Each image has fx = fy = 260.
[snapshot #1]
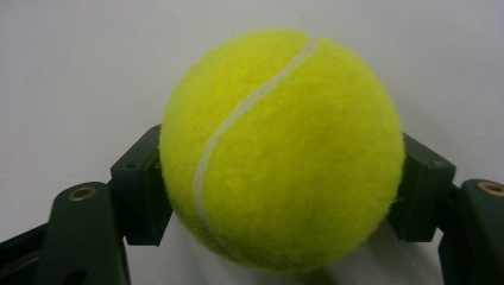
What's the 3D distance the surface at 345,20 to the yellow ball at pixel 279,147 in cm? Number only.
10.5
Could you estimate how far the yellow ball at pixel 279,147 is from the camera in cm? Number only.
4.7
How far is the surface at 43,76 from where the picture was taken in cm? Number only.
15.3
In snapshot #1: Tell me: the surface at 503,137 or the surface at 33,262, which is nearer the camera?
surface at 33,262
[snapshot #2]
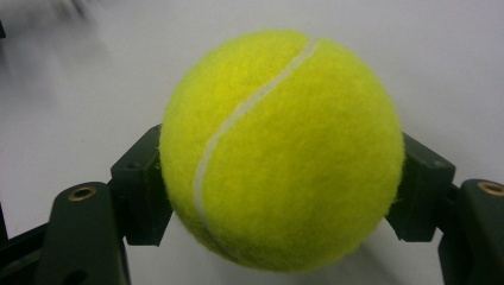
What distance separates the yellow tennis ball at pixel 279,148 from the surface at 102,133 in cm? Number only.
17.5
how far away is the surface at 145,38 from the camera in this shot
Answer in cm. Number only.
21.9
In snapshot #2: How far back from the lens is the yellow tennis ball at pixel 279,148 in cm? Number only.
5.1
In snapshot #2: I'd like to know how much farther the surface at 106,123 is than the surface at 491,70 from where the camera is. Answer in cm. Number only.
4.8
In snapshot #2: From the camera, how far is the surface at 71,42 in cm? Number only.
24.2
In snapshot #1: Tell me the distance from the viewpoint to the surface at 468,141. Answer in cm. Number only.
9.8
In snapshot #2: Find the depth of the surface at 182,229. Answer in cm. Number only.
14.1
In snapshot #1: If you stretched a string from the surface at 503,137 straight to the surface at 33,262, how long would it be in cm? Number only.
14.9
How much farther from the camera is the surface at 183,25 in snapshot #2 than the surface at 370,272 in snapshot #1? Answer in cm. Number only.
12.3
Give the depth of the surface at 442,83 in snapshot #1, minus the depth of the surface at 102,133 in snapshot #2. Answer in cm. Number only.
-7.8
